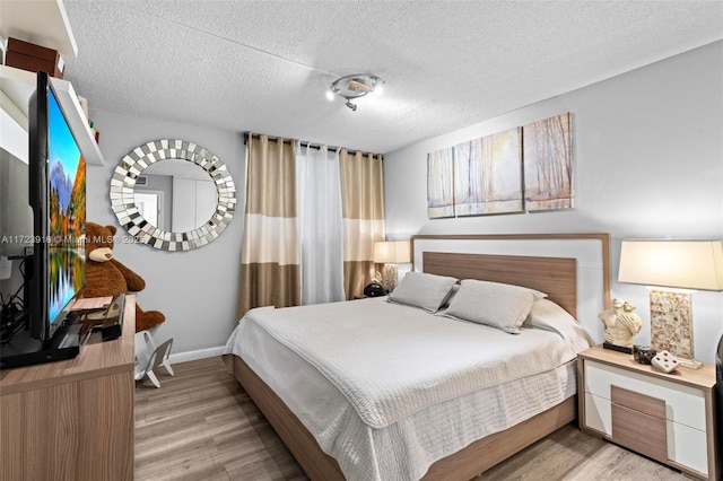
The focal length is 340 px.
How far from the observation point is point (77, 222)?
162cm

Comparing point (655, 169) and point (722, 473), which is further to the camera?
point (655, 169)

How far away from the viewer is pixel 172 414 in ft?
8.11

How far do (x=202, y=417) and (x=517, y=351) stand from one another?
222 centimetres

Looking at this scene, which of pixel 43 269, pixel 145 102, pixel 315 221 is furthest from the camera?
pixel 315 221

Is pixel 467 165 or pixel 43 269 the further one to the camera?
pixel 467 165

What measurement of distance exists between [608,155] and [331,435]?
268 cm

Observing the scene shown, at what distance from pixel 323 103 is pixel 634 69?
2.33 m

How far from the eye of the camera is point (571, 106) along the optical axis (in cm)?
273

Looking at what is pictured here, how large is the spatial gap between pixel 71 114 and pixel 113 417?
172 centimetres

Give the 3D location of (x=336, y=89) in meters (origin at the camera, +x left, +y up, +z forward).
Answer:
(0.20, 1.17, 2.61)

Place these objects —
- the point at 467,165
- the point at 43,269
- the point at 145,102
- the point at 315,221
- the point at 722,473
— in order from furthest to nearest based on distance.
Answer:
the point at 315,221 → the point at 467,165 → the point at 145,102 → the point at 722,473 → the point at 43,269

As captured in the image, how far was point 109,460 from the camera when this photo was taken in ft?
3.03

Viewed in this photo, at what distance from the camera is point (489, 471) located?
1863 mm

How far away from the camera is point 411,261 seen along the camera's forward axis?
413 cm

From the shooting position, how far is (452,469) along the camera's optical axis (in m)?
1.62

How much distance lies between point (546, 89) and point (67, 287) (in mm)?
3278

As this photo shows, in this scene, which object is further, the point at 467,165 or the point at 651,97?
the point at 467,165

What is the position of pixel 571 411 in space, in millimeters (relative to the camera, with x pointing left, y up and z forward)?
(-1413, -1154, 2275)

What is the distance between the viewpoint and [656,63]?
2.27 meters

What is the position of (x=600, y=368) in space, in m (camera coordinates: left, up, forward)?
(-1.53, -0.82, 2.15)

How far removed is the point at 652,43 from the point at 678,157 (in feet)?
2.39

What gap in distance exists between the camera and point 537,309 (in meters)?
2.56
